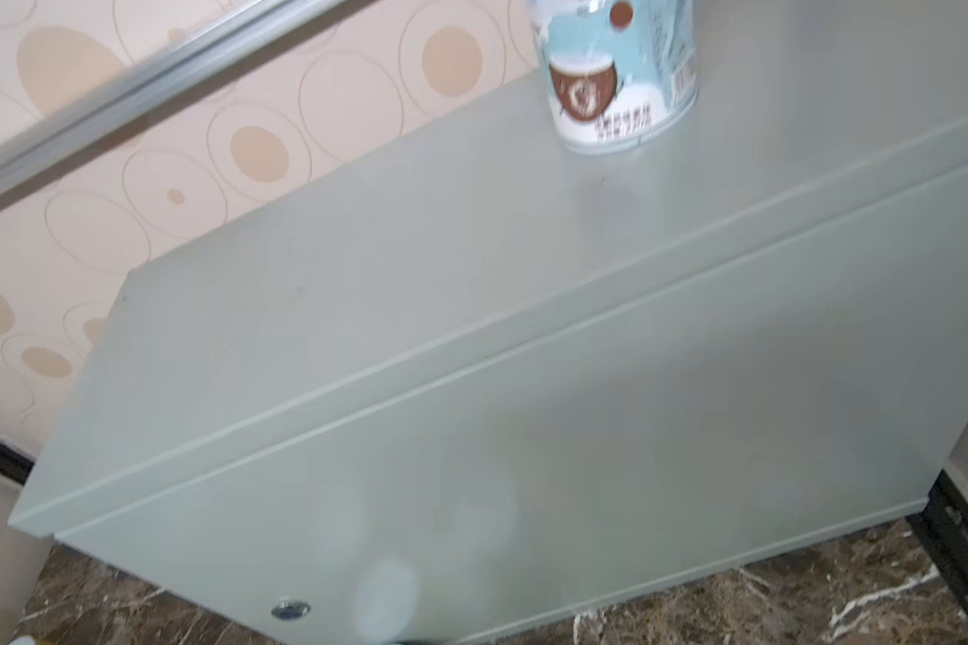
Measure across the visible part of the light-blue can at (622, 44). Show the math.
Physical size ≈ 7.0 cm
Endpoints: (538, 50), (693, 40)
Apparent size = √((693 - 538)² + (50 - 40)²) = 155 px
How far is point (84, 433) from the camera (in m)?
0.29
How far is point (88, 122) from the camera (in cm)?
48.9
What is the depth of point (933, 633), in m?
0.38
